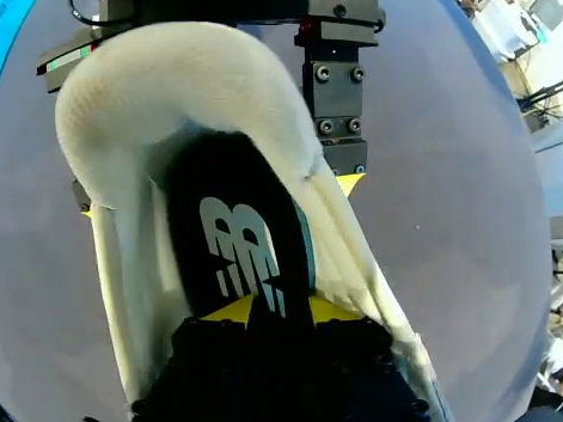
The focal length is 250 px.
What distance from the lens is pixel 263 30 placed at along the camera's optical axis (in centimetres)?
15.9

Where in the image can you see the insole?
[243,252]

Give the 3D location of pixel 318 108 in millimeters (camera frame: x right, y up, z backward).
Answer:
(13, 36, -82)

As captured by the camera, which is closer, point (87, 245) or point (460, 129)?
point (87, 245)

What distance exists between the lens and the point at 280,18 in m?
0.059

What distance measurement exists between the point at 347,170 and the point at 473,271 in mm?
169

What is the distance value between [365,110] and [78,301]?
0.799 feet

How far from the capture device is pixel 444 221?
0.533ft

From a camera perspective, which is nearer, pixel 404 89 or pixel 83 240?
pixel 83 240

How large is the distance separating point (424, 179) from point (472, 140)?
0.082 metres

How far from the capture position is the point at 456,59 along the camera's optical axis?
18.7 cm

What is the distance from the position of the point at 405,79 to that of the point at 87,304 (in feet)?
0.968

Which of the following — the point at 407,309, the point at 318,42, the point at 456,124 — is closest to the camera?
the point at 318,42

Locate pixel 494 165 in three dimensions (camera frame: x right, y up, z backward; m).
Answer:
(0.207, 0.041, -0.178)

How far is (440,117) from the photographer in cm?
17.2

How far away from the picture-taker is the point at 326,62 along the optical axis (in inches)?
2.98

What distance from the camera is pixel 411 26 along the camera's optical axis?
0.183 metres

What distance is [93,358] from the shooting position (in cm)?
12.1
